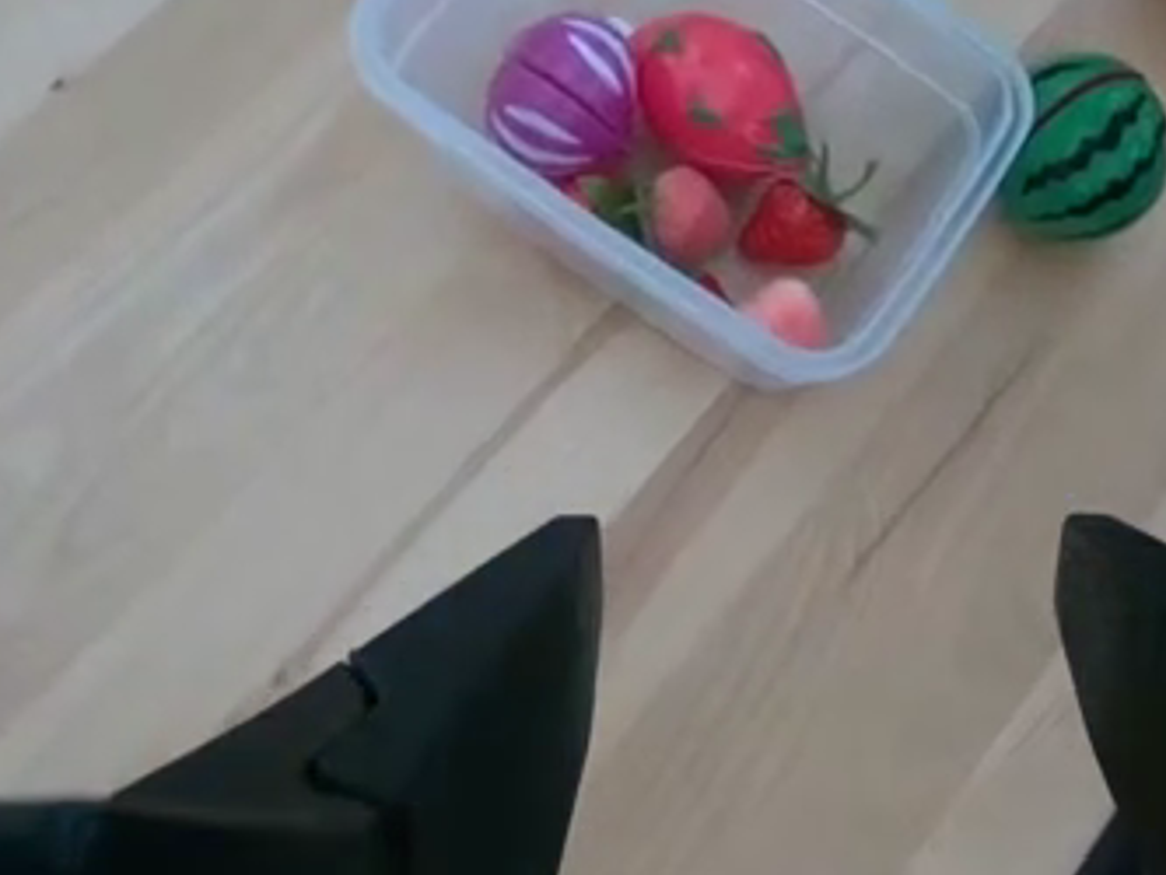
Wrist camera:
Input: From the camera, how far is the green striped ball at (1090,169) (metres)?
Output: I'd say 0.359 m.
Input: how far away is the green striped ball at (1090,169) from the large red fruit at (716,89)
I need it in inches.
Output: It comes to 4.8 in.
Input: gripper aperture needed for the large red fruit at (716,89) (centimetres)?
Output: About 4.8 cm across.
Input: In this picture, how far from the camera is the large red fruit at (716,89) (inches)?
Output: The depth is 13.9 in.
